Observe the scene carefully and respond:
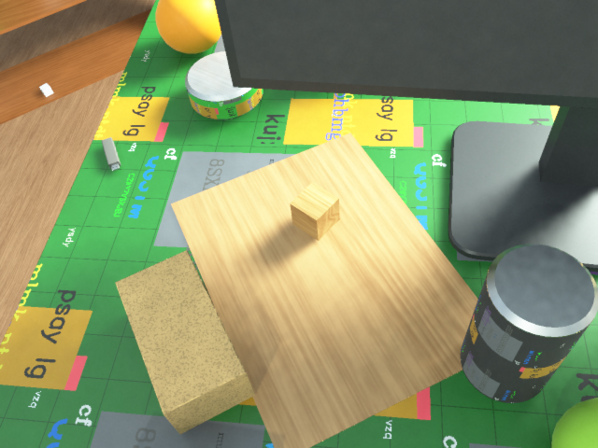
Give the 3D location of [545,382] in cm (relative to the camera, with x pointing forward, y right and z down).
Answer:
(39.9, 17.3, 11.2)

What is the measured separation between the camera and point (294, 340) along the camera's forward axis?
47.1cm

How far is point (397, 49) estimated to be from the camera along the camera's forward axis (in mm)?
437

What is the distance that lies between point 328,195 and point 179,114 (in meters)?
0.233

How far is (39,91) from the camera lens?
204.9cm

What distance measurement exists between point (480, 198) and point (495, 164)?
4.6cm

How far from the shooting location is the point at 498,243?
0.500 m

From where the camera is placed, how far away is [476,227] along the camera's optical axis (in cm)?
51.2

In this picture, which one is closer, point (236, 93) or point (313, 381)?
point (313, 381)

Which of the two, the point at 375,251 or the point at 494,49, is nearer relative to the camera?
the point at 494,49

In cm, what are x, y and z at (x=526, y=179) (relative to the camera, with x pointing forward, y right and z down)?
(54.0, 21.7, -4.2)

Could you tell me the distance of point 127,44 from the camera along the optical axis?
217.9 cm

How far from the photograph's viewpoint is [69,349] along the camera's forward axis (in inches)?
19.02

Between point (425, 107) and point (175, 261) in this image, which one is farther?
point (425, 107)

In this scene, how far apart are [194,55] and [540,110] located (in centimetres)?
41.5

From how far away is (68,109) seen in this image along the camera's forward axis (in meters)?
1.992

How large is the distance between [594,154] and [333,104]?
0.896 feet

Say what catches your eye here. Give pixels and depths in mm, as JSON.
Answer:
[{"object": "can", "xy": [526, 321], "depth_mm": 334}, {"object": "plug", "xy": [111, 154], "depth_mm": 609}, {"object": "block", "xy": [315, 211], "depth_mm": 509}]
